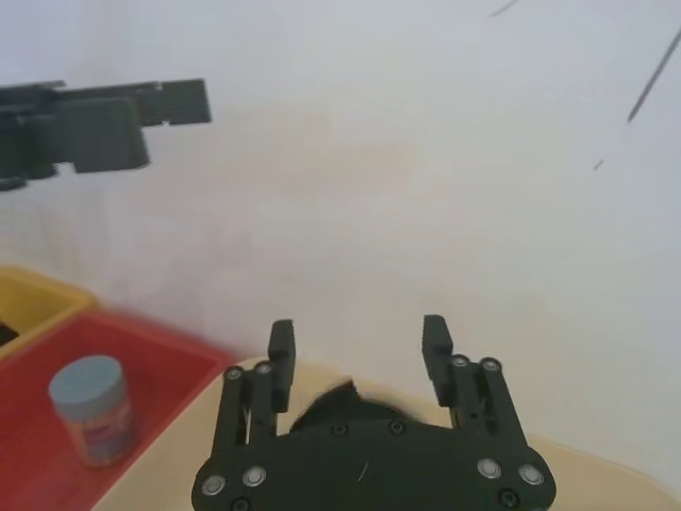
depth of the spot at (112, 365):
33.5 centimetres
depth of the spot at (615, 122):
21.5 centimetres
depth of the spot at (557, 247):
25.4 centimetres
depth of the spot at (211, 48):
27.8 centimetres
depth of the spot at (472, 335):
30.3 centimetres
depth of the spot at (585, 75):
21.1 centimetres
